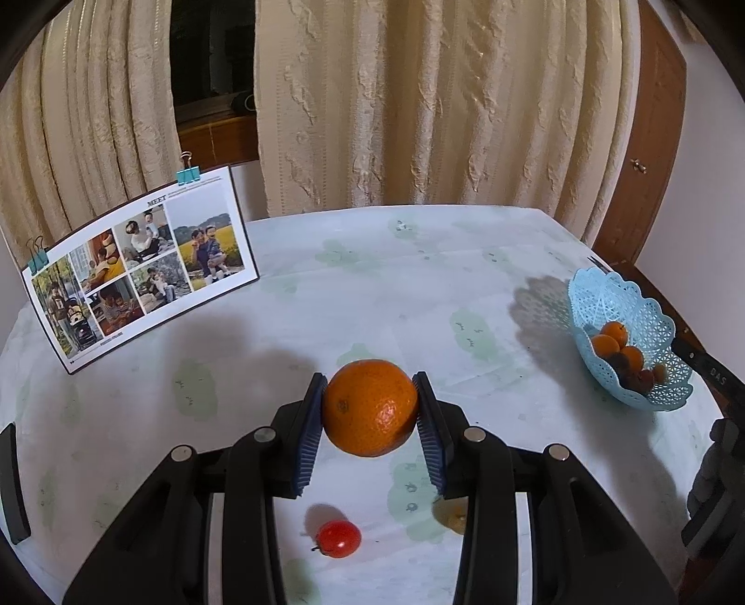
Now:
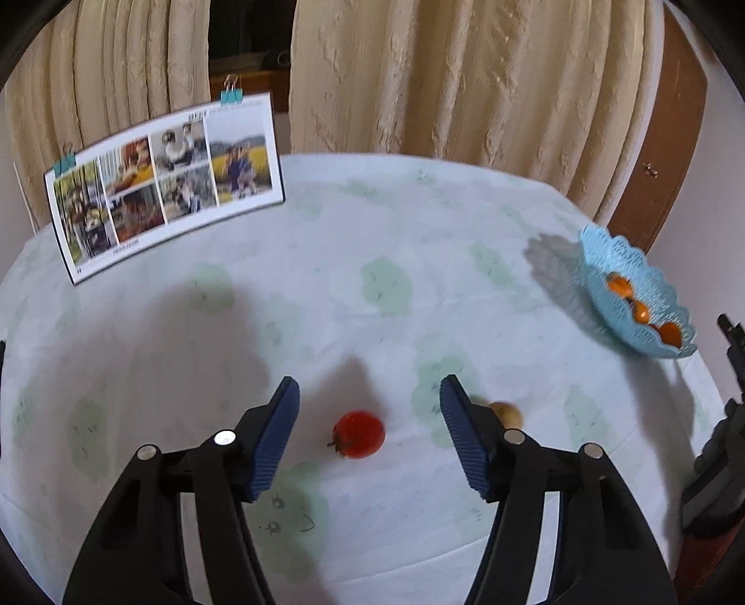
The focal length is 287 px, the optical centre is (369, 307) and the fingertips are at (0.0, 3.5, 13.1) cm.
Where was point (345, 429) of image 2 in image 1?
[325, 537]
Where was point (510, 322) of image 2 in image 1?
[492, 403]
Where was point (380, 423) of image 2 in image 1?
[356, 528]
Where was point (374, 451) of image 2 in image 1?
[353, 551]
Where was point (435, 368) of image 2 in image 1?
[410, 467]
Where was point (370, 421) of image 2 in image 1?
[347, 529]
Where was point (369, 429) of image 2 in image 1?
[346, 535]
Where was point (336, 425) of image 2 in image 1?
[318, 533]
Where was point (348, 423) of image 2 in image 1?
[327, 533]
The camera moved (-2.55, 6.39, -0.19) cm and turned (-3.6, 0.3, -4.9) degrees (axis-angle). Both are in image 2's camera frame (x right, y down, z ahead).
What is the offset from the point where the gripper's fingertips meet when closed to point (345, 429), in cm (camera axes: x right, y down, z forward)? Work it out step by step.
Same point in image 1: (325, 537)
Lens distortion: too large to triangulate
Depth: about 13.6 cm
Right of the camera: about -1.2 cm
Down from the camera: about 6.2 cm
From the fingertips = (right, down, depth) - fingertips = (-1.2, 6.2, 13.6) - (0.0, 3.5, 13.1) = (-1.2, 2.7, 0.5) cm
Between the fingers? no
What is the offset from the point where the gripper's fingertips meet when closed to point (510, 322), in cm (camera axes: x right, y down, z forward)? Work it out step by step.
Same point in image 1: (492, 403)
Lens distortion: too large to triangulate
Depth: about 22.6 cm
Right of the camera: about 12.2 cm
Down from the camera: about 1.3 cm
From the fingertips = (right, down, depth) - fingertips = (12.2, 1.3, 22.6) - (0.0, 3.5, 13.1) = (12.2, -2.2, 9.5) cm
Between the fingers? no
